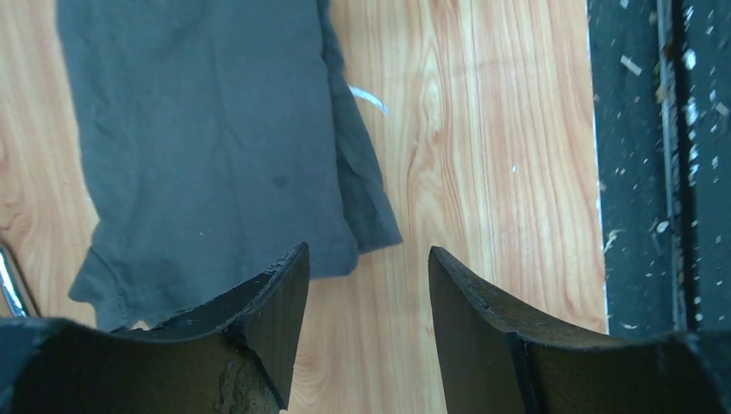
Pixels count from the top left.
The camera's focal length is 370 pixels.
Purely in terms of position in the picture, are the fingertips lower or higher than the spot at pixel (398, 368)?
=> higher
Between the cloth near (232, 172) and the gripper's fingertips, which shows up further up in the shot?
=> the cloth near (232, 172)
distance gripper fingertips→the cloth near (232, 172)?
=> approximately 0.098 meters
